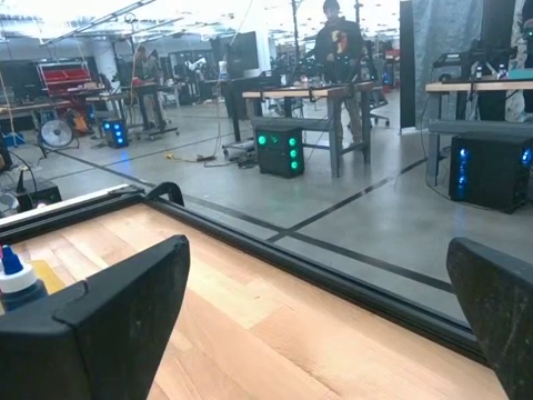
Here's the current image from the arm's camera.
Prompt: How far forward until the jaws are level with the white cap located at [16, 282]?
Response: The white cap located at [16, 282]: 17.7 centimetres.

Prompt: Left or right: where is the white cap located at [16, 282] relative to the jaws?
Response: Should be left.

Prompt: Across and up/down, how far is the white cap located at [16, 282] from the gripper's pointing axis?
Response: Shift 25.5 centimetres left and 12.6 centimetres down.

